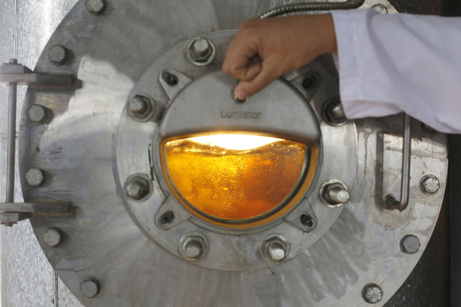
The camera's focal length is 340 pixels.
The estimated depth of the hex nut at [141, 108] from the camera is 13 inches.
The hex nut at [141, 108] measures 1 inch across.
